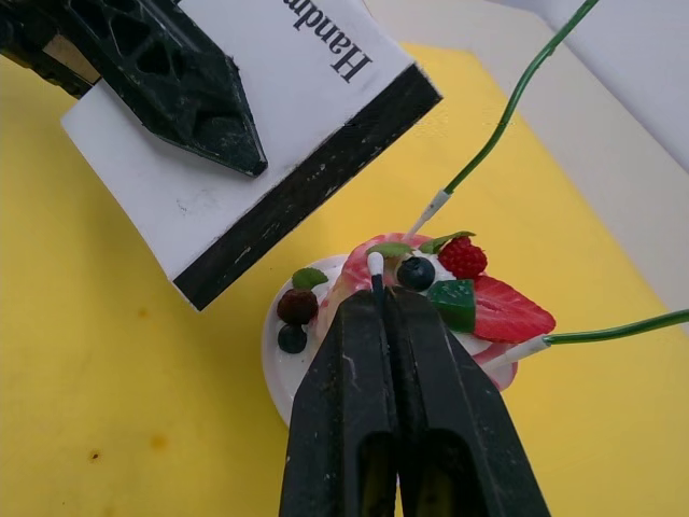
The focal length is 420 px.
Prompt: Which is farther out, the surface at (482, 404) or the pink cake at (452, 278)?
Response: the pink cake at (452, 278)

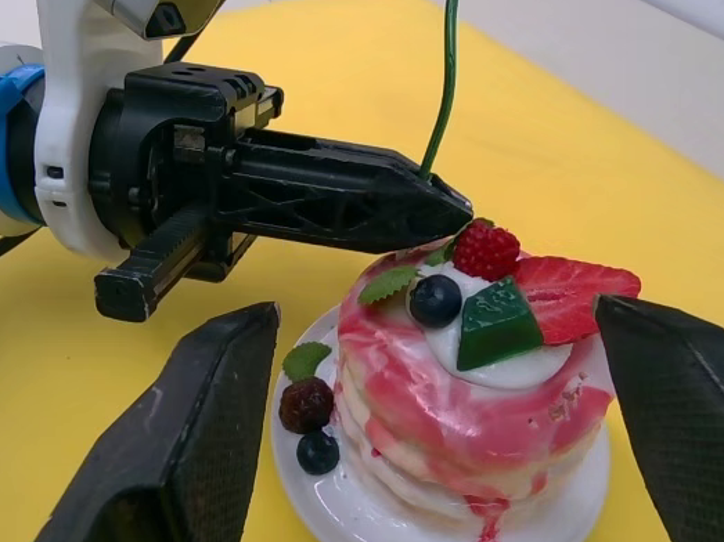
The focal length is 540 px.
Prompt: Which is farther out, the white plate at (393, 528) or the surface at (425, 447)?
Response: the white plate at (393, 528)

